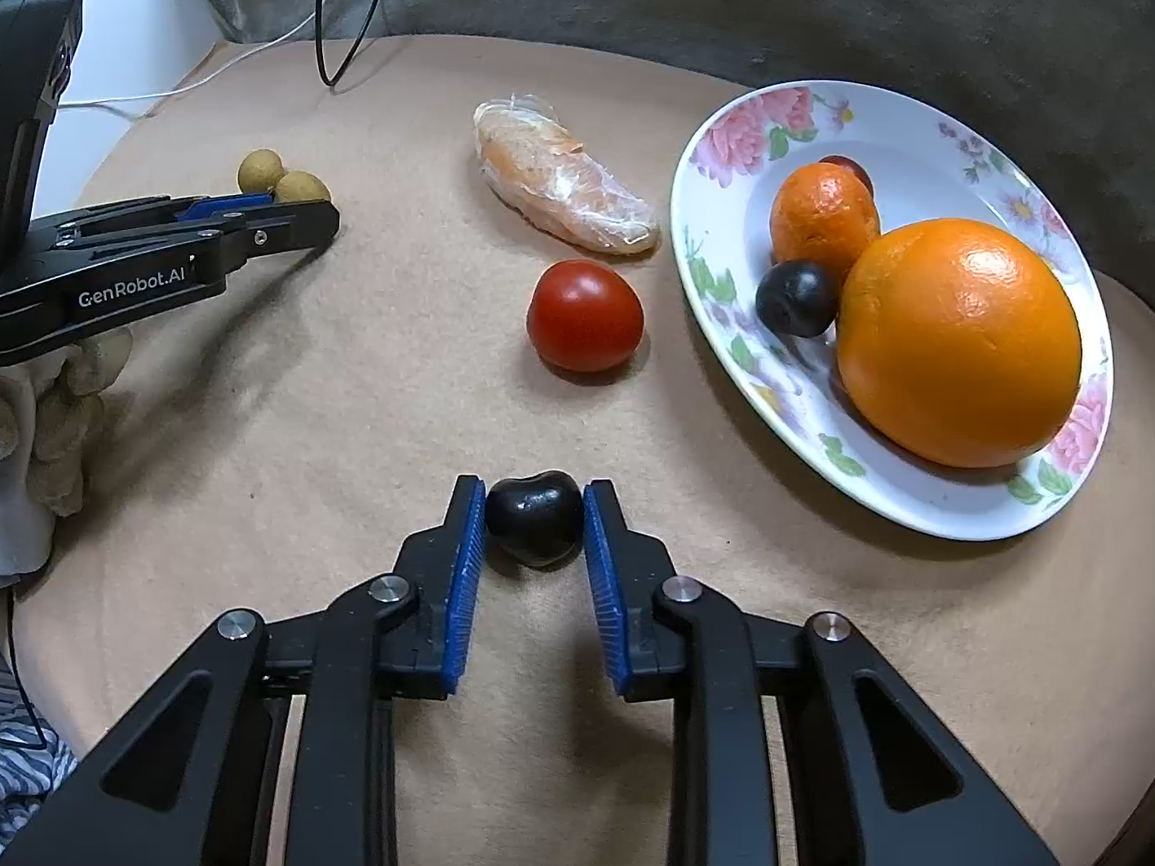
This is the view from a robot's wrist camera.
1. Measured from the floral plate located at (929,165), is the red cherry tomato located at (585,317) up or down in the camera frame?
down
2. If the robot picked up the red cherry tomato located at (585,317), which horizontal direction would it need to carry it to reach the floral plate located at (929,165)?
right
3. Is the red cherry tomato located at (585,317) narrow enough to fit between fingers with a 7 centimeters opening?
yep
